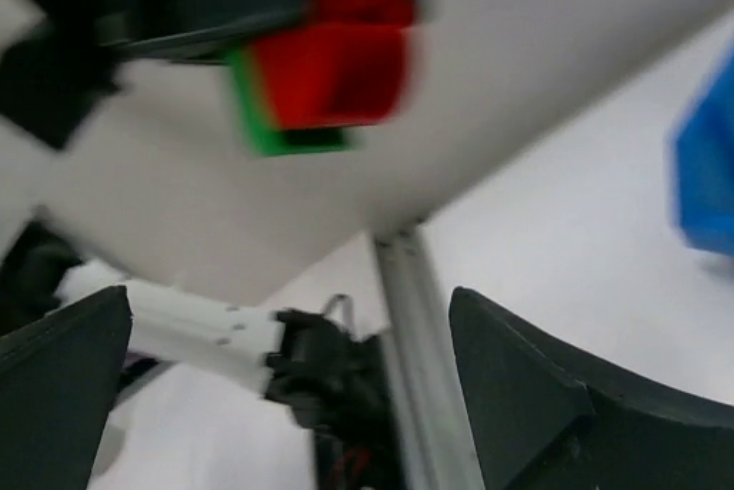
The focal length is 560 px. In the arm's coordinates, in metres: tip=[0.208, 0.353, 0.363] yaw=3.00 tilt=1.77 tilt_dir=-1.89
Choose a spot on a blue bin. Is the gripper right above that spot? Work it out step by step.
Blue bin: at (714, 147)
Spot straight below the gripper: below the image
Gap right in the image ≈ 0.177 m
Gap up in the image ≈ 0.266 m
Image right, in the arm's axes = (cos(yaw), sin(yaw)) = (cos(3.00), sin(3.00)) = (-0.990, 0.141)
Image up, in the arm's axes = (-sin(yaw), cos(yaw)) = (-0.141, -0.990)
Move = gap right × image right + gap up × image up = 0.177 × (-0.990, 0.141) + 0.266 × (-0.141, -0.990) = (-0.213, -0.238) m
Goal = tip + move = (0.208, 0.353) + (-0.213, -0.238) = (-0.005, 0.115) m
Length of the move = √((-0.213)² + (-0.238)²) = 0.319 m
Lined up (within 0.02 m)? 0.319 ≥ 0.02, so no
